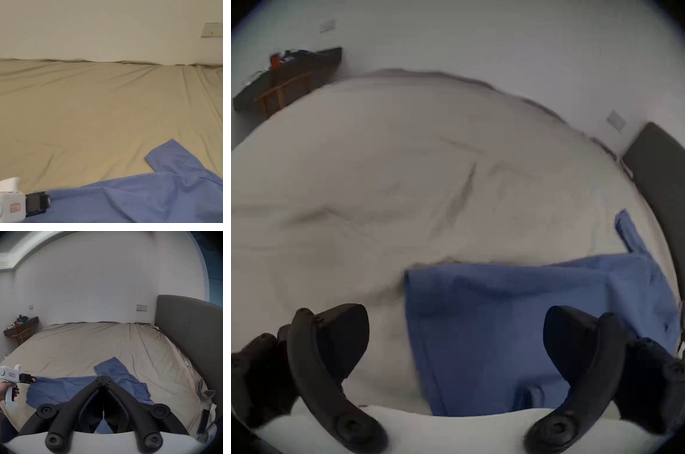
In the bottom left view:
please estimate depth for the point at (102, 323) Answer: Estimated at 1.250 m.
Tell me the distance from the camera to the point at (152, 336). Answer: Its depth is about 0.883 m.
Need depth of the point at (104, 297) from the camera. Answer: About 1.105 m from the camera.
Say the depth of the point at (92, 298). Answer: 1.108 m from the camera.
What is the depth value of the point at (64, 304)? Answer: 1.133 m or so.
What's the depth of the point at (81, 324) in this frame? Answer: Its depth is about 1.193 m.
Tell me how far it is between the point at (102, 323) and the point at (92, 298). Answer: 0.414 m
